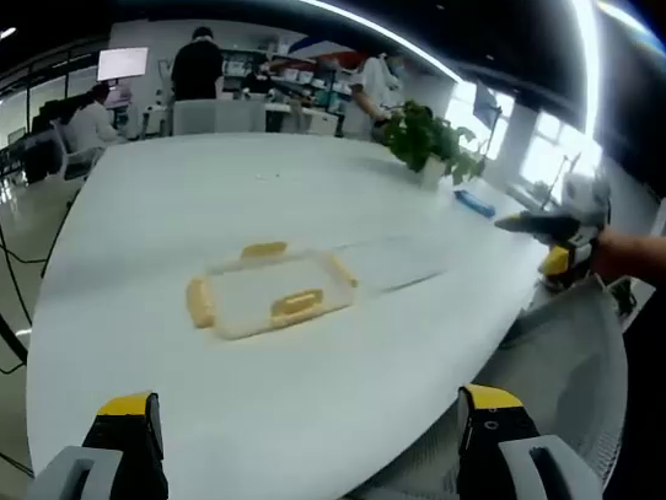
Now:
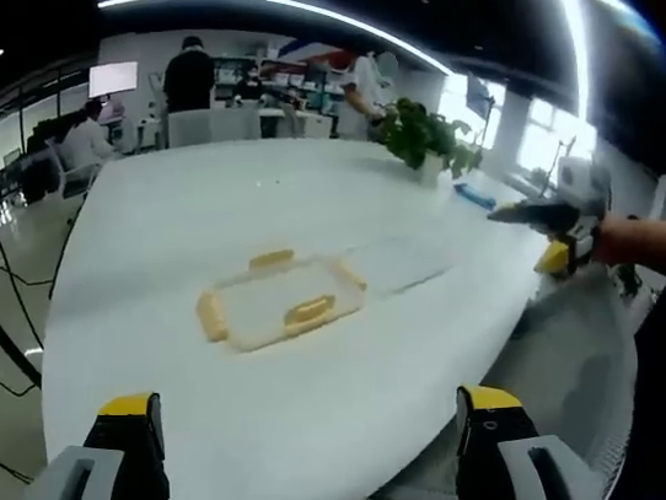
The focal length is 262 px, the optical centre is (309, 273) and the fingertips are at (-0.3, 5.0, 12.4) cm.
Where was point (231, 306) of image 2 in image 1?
[219, 294]
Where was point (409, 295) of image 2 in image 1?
[402, 294]
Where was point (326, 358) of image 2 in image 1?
[312, 351]
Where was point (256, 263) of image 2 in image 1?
[248, 252]
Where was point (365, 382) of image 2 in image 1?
[350, 378]
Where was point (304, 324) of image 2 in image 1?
[291, 317]
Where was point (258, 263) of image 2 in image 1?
[250, 253]
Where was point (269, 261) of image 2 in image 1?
[262, 251]
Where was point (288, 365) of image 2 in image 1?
[273, 356]
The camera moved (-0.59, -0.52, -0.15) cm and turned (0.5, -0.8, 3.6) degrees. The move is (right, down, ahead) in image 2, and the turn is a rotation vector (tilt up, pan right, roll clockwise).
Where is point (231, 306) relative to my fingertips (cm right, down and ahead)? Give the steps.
Same point in image 1: (219, 294)
Lens distortion: small
Corrected for the turn = (219, 294) rotated by (-0.5, 0.8, -3.6) degrees = (225, 302)
Disparity in x = 225 - 231 = -6 px, too small to triangulate
Depth by eye: about 29.0 cm
Right of the camera: about -9.1 cm
Down from the camera: about 3.9 cm
From the fingertips = (right, down, depth) - fingertips = (-9.1, 3.9, 29.0) - (-0.3, 5.0, 12.4) = (-8.8, -1.1, 16.6) cm
Would closing now pinch that exact spot? no
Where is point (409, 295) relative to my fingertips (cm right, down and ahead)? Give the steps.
Same point in image 1: (402, 294)
Lens distortion: small
Corrected for the turn = (402, 294) rotated by (-0.5, 0.8, -3.6) degrees = (407, 290)
Disparity in y = 290 - 295 = -5 px, too small to triangulate
Depth by eye: about 34.5 cm
Right of the camera: about 13.9 cm
Down from the camera: about 3.1 cm
From the fingertips = (right, down, depth) - fingertips = (13.9, 3.1, 34.5) - (-0.3, 5.0, 12.4) = (14.2, -1.9, 22.1) cm
Would closing now pinch that exact spot? no
